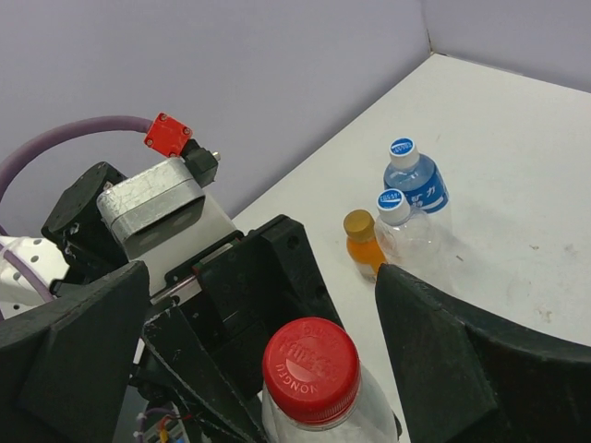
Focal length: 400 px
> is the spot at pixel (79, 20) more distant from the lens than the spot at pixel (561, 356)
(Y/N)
Y
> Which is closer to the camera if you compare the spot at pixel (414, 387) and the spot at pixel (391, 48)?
The spot at pixel (414, 387)
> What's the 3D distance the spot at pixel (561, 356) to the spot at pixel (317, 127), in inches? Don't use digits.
Thirty-three inches
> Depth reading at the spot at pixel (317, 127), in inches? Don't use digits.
Thirty-four inches
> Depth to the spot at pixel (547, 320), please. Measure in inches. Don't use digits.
Nineteen inches
